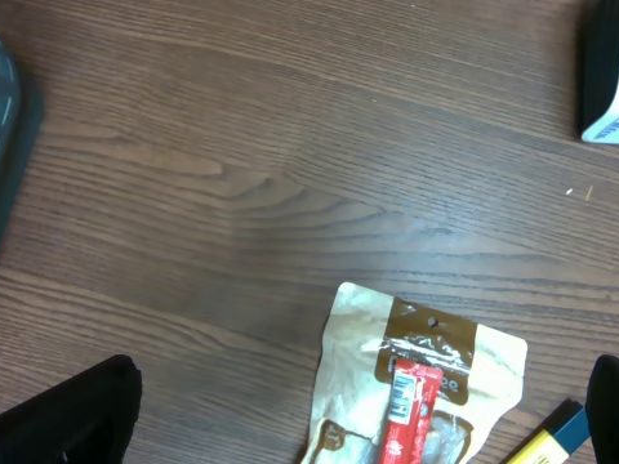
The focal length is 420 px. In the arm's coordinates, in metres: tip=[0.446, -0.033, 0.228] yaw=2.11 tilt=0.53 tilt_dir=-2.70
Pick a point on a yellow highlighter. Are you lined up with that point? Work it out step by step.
Yellow highlighter: at (557, 440)
Spot straight below the gripper: (339, 297)
Error right in the picture ≈ 0.166 m
Error up in the picture ≈ -0.105 m
Picture right, in the arm's axes = (cos(yaw), sin(yaw)) = (cos(2.11), sin(2.11)) = (-0.513, 0.858)
Picture up, in the arm's axes = (-sin(yaw), cos(yaw)) = (-0.858, -0.513)
Move = error right · picture right + error up · picture up = 0.166 · (-0.513, 0.858) + (-0.105) · (-0.858, -0.513) = (0.005, 0.196) m
New position = tip + move = (0.446, -0.033) + (0.005, 0.196) = (0.451, 0.163) m
Distance to move = √(0.005² + 0.196²) = 0.196 m
Lined up (within 0.02 m)? 0.196 ≥ 0.02, so no
